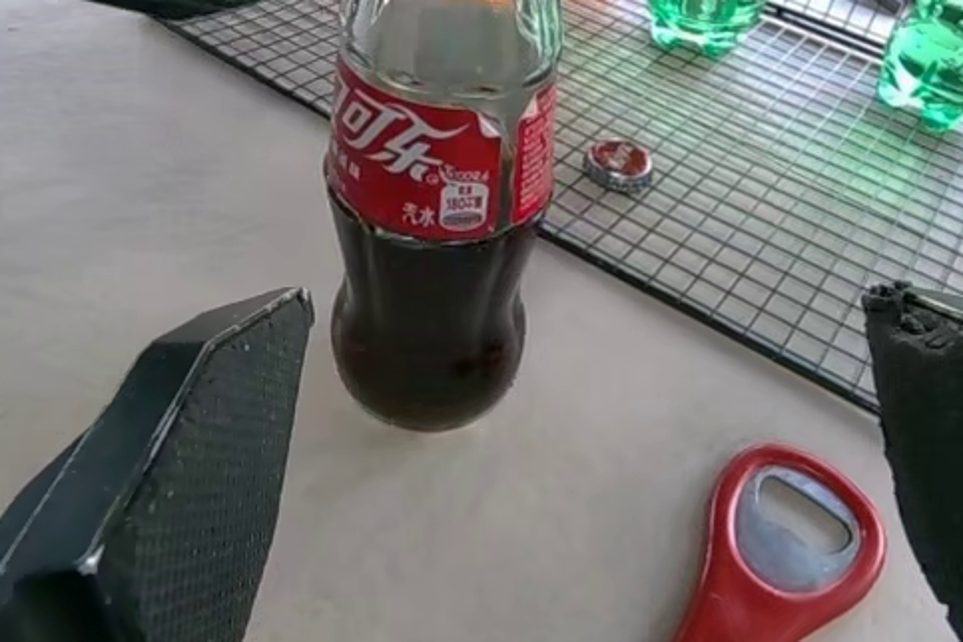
- First claim: the red bottle opener is not nearer the camera than the bottle cap near (619, 164). Second claim: the bottle cap near (619, 164) is not nearer the camera than the red bottle opener. Which is mistaken, the first claim or the second claim?
- The first claim.
- Would a line sliding down from the top of the photo reach the red bottle opener before the bottle cap near (619, 164)?
- No.
- From the camera's view, to catch the bottle cap near (619, 164) before it topples sideways into the red bottle opener, put the support on its left or right side?
- Right.
- Would the red bottle opener need a longer hook than the bottle cap near (619, 164) to pull it in to the camera?
- No.
- When pixel columns are numbered from the left, which object has the smaller column index, the red bottle opener or the bottle cap near (619, 164)?
- The bottle cap.
- Viewed upside down, would the red bottle opener look lower in the photo than the bottle cap near (619, 164)?
- No.
